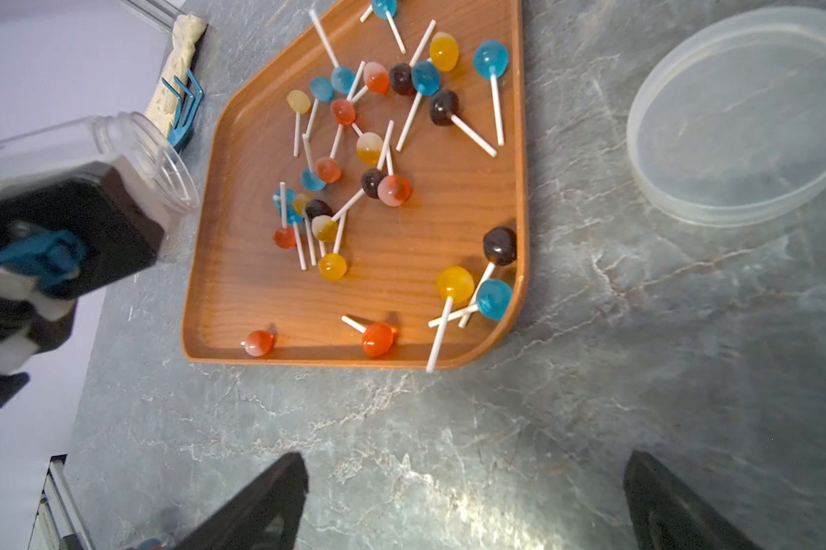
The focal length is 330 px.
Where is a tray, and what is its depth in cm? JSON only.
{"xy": [243, 295], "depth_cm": 25.0}
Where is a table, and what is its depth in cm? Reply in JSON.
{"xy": [551, 408], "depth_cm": 11.6}
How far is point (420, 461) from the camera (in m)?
0.14
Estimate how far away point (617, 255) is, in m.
0.11
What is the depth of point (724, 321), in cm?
9.4
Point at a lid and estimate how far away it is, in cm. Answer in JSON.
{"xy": [755, 117], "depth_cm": 9.8}
